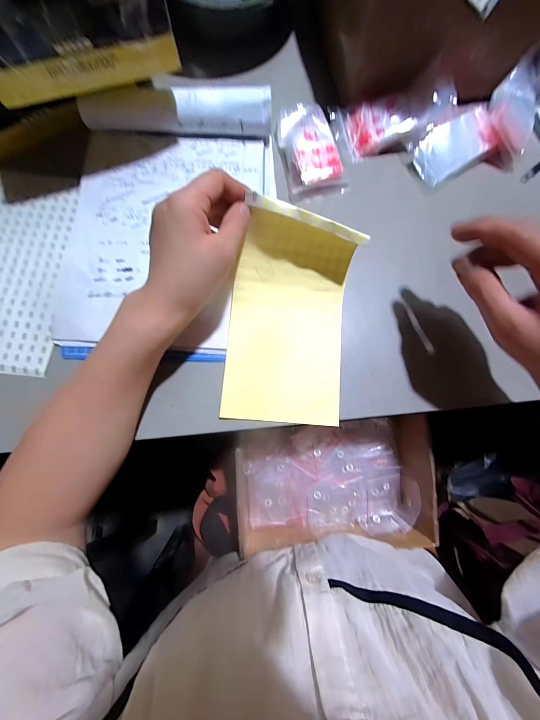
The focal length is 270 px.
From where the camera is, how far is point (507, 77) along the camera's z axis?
34.0cm

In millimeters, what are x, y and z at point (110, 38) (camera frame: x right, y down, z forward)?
(-138, -279, 233)

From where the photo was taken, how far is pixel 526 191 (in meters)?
0.35

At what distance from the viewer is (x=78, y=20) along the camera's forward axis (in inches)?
8.55

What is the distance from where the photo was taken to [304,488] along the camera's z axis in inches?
15.06

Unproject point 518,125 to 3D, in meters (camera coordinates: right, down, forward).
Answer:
(0.309, -0.291, 0.333)

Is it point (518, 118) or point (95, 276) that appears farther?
point (518, 118)

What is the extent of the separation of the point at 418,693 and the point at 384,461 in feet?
0.83

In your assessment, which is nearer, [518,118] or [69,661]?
[69,661]

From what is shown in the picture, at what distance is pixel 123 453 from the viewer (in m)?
0.25

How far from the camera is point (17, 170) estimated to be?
0.33 m

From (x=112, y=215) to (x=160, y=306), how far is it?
0.608 feet

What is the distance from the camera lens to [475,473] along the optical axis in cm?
62.0

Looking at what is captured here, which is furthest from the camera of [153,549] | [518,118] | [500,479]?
[153,549]

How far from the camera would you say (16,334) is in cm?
28.7

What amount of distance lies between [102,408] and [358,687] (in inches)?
10.19

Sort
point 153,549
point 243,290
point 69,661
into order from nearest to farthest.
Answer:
point 69,661, point 243,290, point 153,549

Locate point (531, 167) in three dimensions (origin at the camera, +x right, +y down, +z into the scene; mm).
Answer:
(341, -251, 351)

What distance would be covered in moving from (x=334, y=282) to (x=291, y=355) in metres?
0.10

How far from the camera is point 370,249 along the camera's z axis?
0.33 metres

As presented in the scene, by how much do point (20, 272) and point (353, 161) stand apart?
42.3 centimetres

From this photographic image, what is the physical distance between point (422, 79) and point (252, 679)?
584mm

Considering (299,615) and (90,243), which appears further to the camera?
(90,243)
